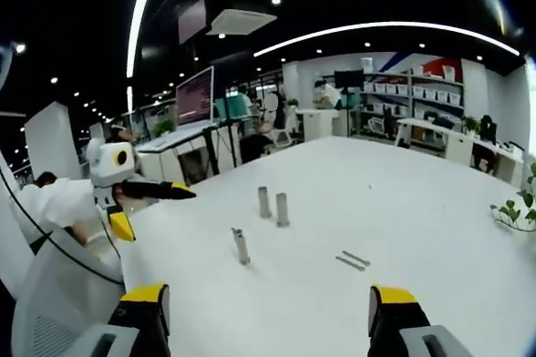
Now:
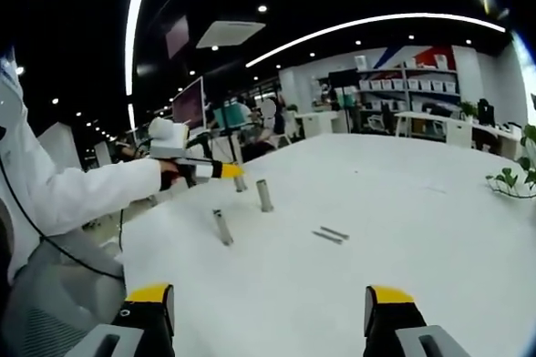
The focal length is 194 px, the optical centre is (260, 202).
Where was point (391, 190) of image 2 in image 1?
[405, 213]
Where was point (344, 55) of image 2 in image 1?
[350, 55]
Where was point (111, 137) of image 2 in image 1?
[107, 119]
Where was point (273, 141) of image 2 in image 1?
[273, 135]
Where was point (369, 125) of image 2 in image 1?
[369, 127]
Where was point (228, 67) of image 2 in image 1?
[235, 57]
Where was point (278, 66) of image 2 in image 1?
[283, 60]
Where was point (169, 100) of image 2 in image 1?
[169, 85]
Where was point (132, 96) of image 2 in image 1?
[133, 78]
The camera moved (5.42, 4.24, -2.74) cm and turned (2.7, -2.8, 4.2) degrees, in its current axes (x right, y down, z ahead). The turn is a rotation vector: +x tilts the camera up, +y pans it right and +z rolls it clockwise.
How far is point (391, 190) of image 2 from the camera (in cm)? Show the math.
Match in image 1: (405, 213)
Lens distortion: too large to triangulate
Depth: about 35.2 cm
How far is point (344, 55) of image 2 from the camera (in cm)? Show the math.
Match in image 1: (350, 55)
Lens distortion: too large to triangulate
Depth: about 410.9 cm
